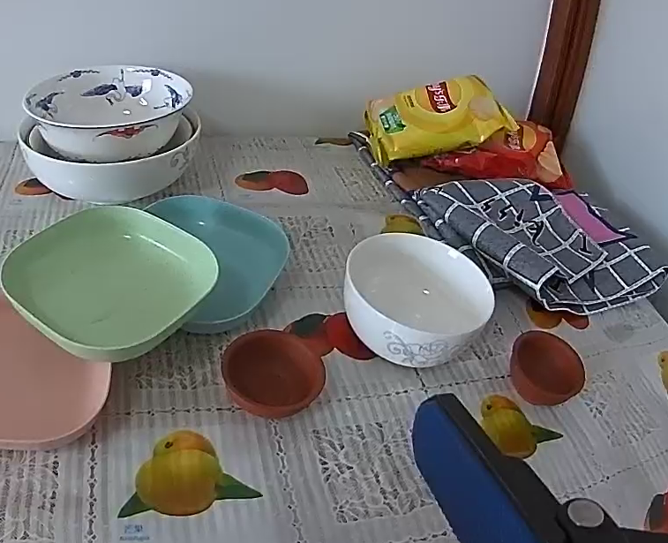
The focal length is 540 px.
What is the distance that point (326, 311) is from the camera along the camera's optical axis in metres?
0.466

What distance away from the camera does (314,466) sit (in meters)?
0.346

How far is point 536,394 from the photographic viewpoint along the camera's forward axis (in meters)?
0.405

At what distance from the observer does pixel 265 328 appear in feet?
1.286

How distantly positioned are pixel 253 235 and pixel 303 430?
19.6 cm

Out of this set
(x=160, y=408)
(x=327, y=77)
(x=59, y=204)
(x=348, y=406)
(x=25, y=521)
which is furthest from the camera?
(x=327, y=77)

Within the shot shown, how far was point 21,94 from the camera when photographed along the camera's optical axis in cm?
56.4

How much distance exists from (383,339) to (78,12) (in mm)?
504

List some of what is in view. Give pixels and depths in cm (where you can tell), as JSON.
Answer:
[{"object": "white bowl", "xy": [109, 169], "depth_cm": 45.8}, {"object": "pink plate", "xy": [9, 381], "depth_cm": 32.5}, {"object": "patterned bowl", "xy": [109, 112]}, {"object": "green plate", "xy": [109, 277], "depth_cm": 39.3}, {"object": "blue plate", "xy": [242, 260], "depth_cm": 47.8}]

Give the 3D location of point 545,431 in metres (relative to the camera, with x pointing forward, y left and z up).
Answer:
(0.407, -0.178, -0.127)

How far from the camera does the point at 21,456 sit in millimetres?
294

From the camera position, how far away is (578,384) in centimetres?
41.6

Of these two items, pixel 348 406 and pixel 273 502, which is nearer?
pixel 273 502

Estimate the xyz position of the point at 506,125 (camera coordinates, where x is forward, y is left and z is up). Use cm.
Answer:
(63.1, -22.0, 17.1)

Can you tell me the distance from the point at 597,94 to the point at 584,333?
452 millimetres

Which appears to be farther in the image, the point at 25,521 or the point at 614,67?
the point at 614,67

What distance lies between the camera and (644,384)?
47.1 cm

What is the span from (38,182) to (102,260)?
0.690 feet
